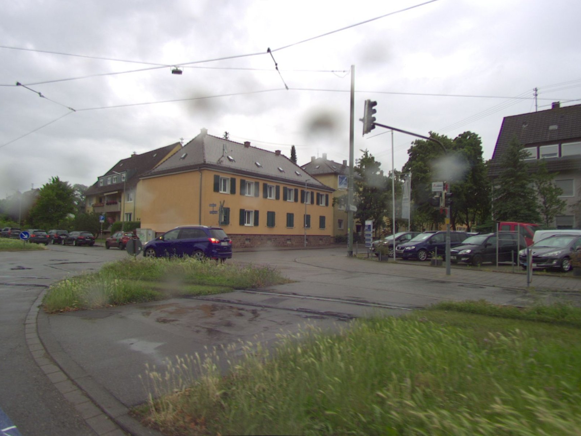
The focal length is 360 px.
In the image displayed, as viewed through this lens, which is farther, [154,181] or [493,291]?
[154,181]

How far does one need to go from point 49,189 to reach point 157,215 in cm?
2992

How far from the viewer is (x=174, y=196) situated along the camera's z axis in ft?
106

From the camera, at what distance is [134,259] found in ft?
37.3

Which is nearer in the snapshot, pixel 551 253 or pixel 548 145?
pixel 551 253

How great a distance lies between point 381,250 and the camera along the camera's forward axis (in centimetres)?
1998

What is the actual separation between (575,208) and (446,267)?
20755mm

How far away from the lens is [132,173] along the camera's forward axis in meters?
48.4

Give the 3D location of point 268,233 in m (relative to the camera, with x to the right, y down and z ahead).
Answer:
(-2.20, 1.53, 35.92)

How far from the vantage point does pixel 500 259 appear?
60.2 feet

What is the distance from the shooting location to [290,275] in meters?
12.5

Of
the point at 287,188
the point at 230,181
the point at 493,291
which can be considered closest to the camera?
the point at 493,291

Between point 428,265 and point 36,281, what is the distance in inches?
631

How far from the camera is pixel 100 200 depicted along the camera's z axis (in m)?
56.0

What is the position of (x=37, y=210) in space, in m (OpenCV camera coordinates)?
(-37.17, -1.07, 50.89)

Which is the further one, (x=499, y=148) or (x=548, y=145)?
(x=499, y=148)

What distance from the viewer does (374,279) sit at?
482 inches

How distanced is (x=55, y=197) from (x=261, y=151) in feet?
112

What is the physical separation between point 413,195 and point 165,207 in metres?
23.7

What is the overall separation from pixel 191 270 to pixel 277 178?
26.9m

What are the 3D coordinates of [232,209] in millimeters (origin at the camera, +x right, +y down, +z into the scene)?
(-5194, -762, 32080)

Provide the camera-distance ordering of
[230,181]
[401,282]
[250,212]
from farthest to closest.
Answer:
[250,212] > [230,181] > [401,282]

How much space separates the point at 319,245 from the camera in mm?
43099
